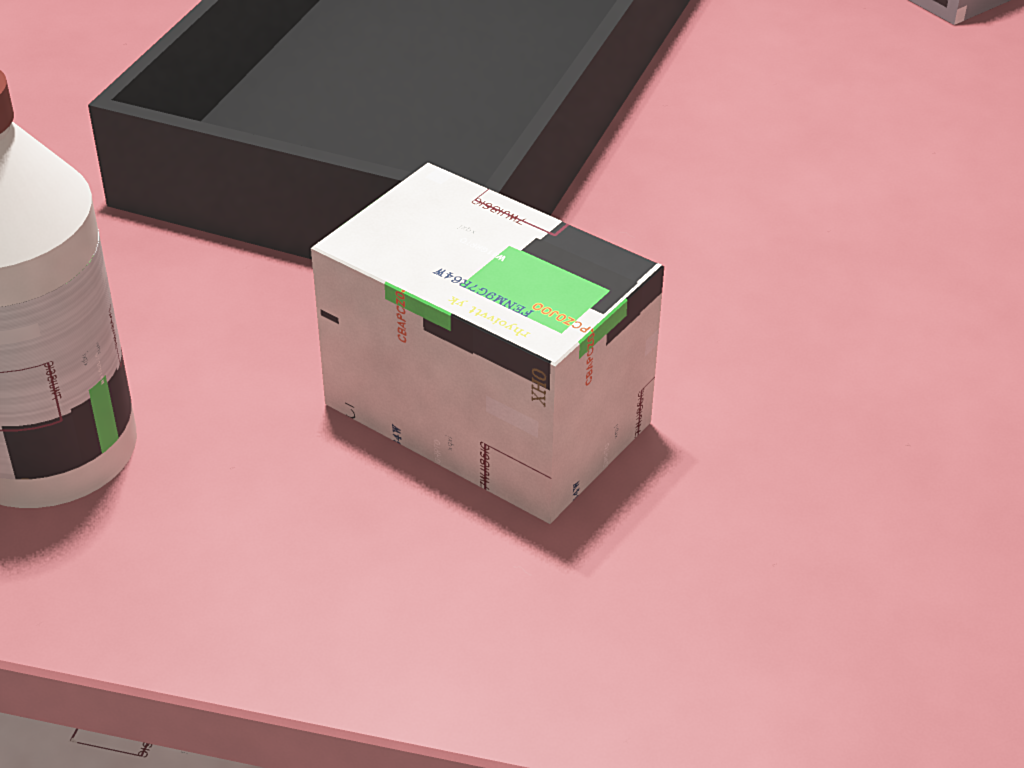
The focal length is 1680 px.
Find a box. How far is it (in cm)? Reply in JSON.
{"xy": [488, 337], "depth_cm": 58.3}
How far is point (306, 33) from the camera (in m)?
0.879
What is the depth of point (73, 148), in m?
0.803
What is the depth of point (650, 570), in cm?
60.5
